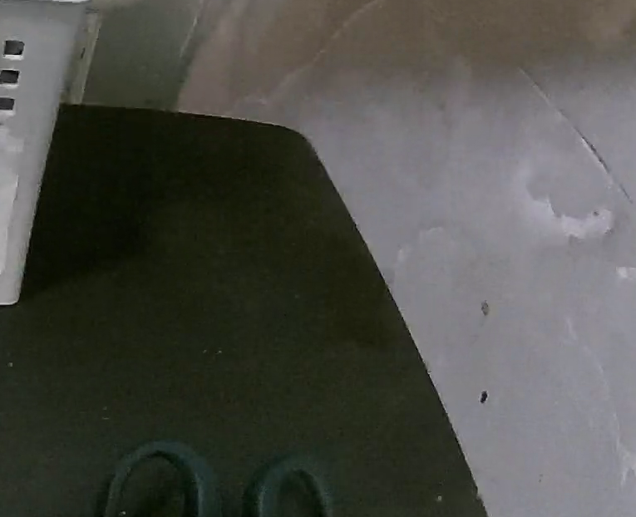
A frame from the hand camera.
- Looking at this photo, would you say pixel (7,231) is nearer to the camera than pixel (503,313)?
Options: Yes | No
- Yes
- is pixel (182,428) behind pixel (460,193) depth-wise
Options: Yes | No
- No
- Which is farther away in this picture, pixel (28,215) or pixel (346,147)?
Options: pixel (346,147) | pixel (28,215)
- pixel (346,147)
- What's the 3D distance pixel (346,147) to pixel (7,231)?
Options: 0.13m | 0.23m
- 0.23m
